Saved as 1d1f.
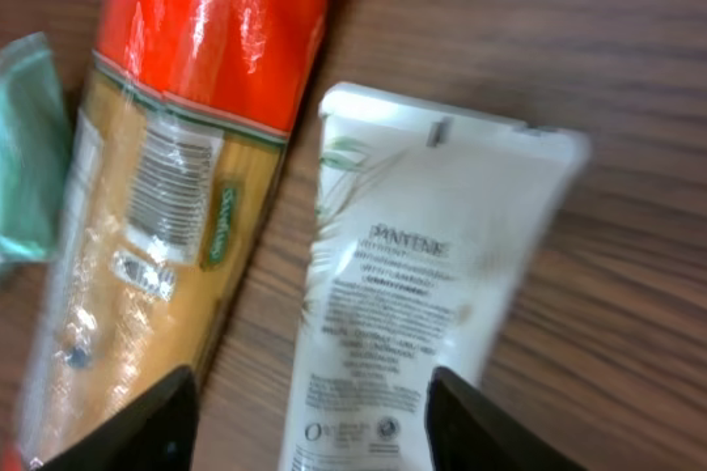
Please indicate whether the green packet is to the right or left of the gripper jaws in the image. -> Left.
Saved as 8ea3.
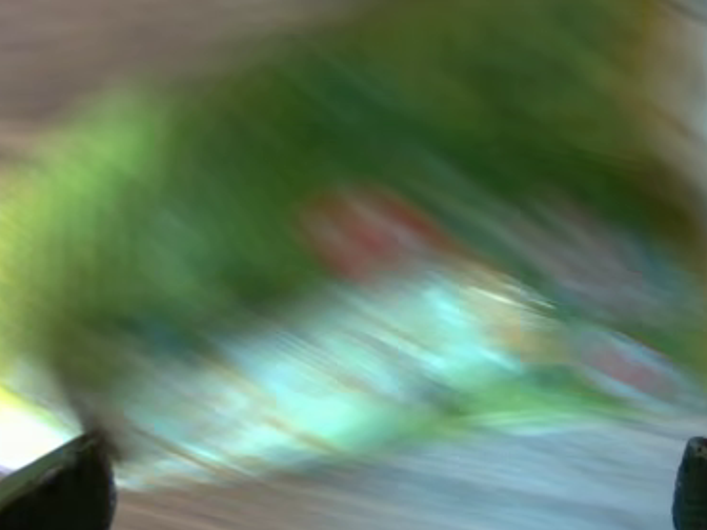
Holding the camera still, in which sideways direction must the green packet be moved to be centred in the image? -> Left.
